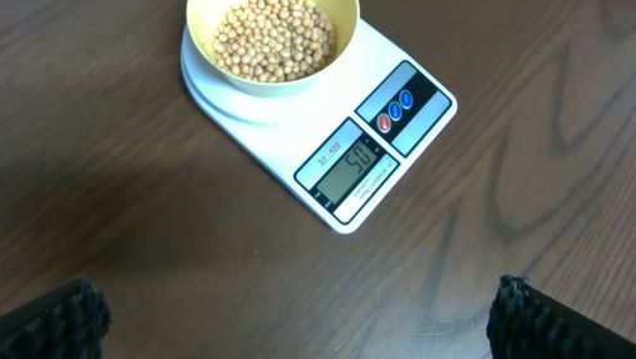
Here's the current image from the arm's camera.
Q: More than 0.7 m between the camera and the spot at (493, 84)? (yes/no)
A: no
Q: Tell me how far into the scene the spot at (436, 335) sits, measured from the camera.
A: around 0.304 m
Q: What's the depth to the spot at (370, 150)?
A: around 0.322 m
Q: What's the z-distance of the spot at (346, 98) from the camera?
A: around 0.328 m
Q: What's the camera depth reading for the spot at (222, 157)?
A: around 0.329 m
